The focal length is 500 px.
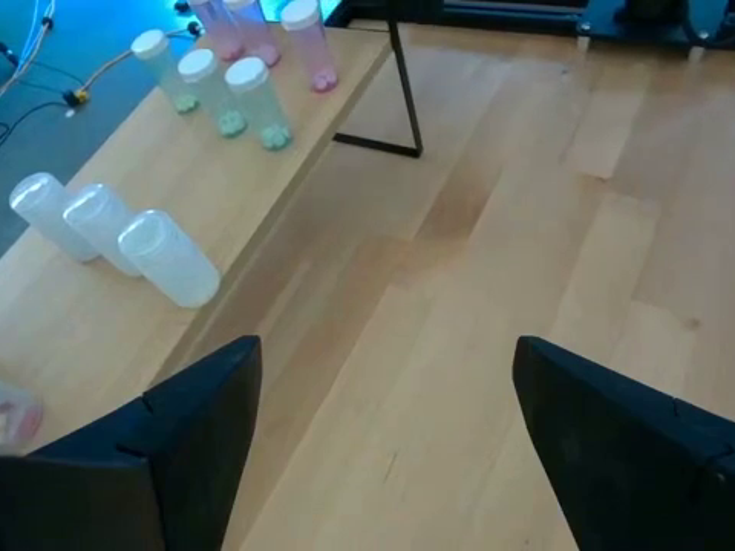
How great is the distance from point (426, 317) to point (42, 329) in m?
0.292

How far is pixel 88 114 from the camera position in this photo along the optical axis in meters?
2.274

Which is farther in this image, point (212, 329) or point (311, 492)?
point (212, 329)

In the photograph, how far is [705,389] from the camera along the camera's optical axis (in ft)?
1.165

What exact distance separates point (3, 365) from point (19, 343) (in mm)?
16

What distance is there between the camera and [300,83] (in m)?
0.399

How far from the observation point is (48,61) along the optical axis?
8.691 feet

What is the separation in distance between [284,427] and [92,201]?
22.9cm

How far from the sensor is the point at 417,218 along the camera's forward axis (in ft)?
1.605

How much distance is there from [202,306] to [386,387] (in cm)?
17.1

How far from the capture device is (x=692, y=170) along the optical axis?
451 mm

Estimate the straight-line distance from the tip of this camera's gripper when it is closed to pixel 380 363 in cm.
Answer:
31.2

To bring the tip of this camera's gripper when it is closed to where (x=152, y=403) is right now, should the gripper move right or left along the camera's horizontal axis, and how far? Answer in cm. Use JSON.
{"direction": "left", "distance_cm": 3.6}

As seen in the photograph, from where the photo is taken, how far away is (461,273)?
44.6 centimetres

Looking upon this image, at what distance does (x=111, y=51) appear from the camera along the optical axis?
2.544 metres

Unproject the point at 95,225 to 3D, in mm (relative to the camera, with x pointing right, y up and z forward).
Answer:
(-159, 29, 281)

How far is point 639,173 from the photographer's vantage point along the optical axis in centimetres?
46.1

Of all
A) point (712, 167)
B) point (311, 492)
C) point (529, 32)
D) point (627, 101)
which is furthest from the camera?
point (529, 32)

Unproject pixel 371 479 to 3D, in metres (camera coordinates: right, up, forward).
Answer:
(0.002, -0.153, 0.370)

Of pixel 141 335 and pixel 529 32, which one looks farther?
pixel 529 32

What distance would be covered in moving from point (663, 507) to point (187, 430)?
63 mm

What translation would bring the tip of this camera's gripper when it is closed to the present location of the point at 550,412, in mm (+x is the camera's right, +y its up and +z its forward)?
(29, -4, -20)

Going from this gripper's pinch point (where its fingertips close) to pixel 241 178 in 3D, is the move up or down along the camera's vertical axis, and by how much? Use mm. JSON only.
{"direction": "up", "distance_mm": 90}

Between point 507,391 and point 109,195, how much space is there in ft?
1.016

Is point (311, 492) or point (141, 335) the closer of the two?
point (141, 335)

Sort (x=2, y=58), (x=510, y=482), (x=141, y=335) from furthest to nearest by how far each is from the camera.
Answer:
(x=2, y=58) > (x=510, y=482) > (x=141, y=335)

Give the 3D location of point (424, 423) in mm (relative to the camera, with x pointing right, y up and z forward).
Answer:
(44, -114, 384)
